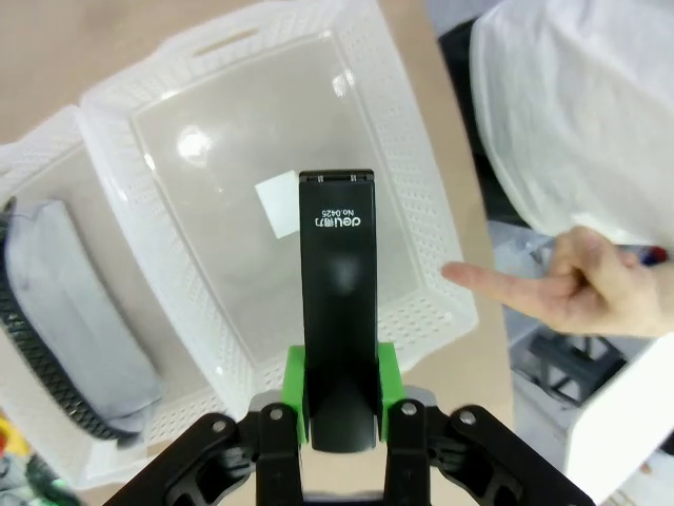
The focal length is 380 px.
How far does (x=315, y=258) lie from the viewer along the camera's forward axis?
129 millimetres

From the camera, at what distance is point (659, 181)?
0.822ft

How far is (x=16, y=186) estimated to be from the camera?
234mm

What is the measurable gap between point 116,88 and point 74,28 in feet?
0.389

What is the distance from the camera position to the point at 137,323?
30.5cm

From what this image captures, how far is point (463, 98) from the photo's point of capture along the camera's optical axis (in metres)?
0.458

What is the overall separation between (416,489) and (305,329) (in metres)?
0.070

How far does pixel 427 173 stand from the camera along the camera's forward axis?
27.2 cm

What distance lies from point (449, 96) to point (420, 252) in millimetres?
150

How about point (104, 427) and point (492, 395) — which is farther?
point (492, 395)

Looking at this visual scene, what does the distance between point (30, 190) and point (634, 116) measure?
1.727 ft

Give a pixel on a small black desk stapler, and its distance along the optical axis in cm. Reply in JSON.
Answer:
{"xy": [337, 306], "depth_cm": 13.2}

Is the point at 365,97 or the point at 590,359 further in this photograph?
the point at 590,359

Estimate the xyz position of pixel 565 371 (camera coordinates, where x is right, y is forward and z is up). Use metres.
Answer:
(1.071, 1.560, -0.530)

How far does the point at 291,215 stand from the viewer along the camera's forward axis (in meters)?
0.319

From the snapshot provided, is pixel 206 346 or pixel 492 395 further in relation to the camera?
pixel 492 395

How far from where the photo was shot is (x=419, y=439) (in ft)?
0.313

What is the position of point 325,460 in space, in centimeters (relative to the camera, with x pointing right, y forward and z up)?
(-1.8, 40.1, -23.0)
